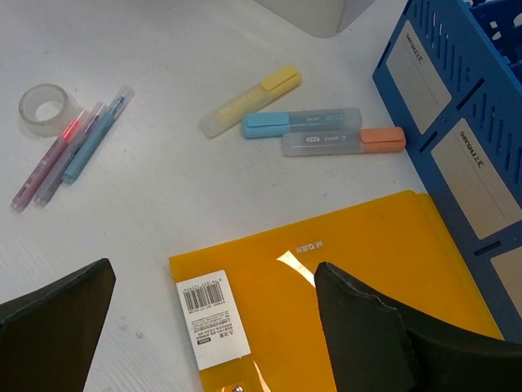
(1) Hauling the pink pen at <43, 168> over to the blue pen at <126, 94>, which side of the pink pen at <43, 168> is the trailing side, right or left?
Solution: left
(2) If a robot that mixes up left and right were told to grab the one on the left in this view, which of the blue pen at <126, 94> or the pink pen at <43, 168> would it grab?
Solution: the blue pen
